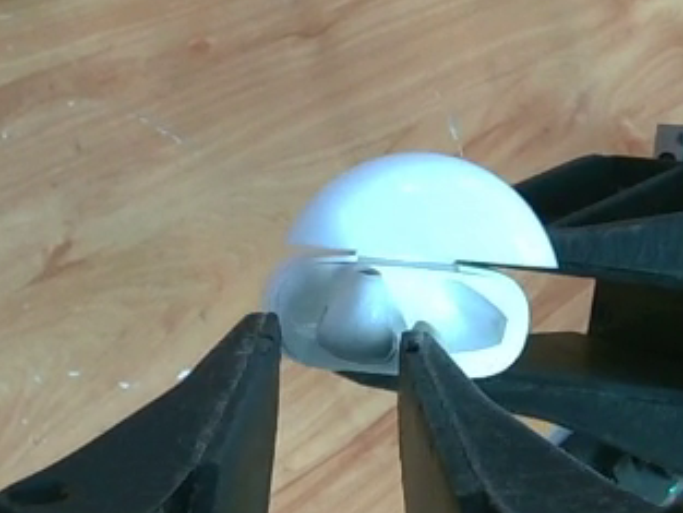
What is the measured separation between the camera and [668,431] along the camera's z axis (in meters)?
0.161

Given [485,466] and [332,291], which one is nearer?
[485,466]

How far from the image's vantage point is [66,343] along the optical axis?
33.2cm

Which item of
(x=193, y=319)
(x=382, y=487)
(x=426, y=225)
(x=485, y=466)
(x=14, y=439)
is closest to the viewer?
(x=485, y=466)

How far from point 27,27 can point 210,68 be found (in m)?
0.079

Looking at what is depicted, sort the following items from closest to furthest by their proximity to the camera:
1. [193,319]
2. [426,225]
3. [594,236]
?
1. [426,225]
2. [594,236]
3. [193,319]

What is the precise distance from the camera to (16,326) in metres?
0.322

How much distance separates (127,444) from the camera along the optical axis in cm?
8.9

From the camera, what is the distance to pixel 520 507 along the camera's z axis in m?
0.072

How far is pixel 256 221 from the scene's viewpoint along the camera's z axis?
1.247ft

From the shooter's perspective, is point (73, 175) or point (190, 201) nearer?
point (73, 175)

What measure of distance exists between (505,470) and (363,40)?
14.07 inches

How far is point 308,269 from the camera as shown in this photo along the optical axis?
149 mm

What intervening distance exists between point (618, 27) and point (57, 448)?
408 millimetres

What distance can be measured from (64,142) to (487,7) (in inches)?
9.77

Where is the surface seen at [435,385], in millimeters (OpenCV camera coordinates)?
(12, 16, 110)

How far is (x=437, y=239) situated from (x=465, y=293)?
0.84 inches

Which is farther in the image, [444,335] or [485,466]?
[444,335]

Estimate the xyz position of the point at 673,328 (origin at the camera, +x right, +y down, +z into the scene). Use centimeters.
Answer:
(7.7, 1.7, 19.9)

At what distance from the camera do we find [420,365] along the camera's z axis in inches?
4.67

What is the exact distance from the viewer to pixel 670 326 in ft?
0.654

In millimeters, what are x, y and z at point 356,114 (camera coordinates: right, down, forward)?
(7, -69, 413)

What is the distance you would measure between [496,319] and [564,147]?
1.191 feet
